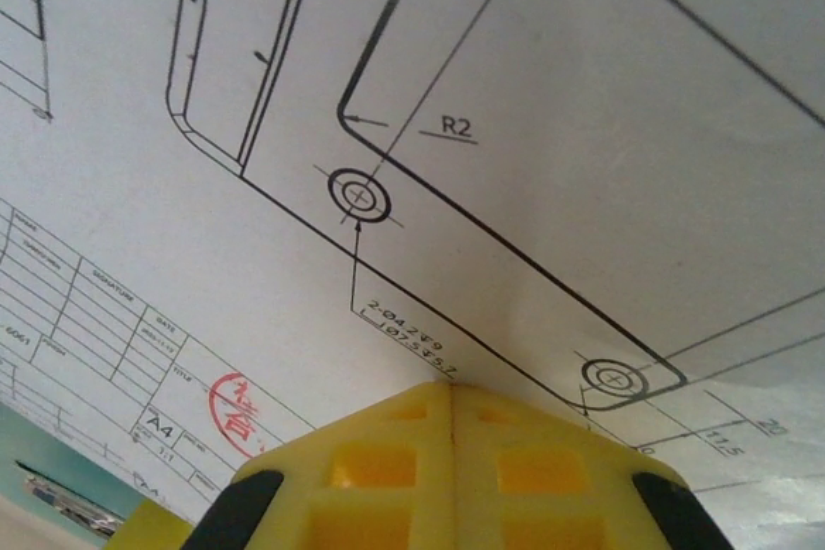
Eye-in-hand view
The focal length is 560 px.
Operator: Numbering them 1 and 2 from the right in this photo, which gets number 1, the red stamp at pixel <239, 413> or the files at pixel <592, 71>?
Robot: the files
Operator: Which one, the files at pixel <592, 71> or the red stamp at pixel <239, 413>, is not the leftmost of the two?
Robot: the files
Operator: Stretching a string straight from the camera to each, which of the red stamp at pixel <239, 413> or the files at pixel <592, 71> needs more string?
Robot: the red stamp
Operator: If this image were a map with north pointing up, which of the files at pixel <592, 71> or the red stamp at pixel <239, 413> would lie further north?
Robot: the files
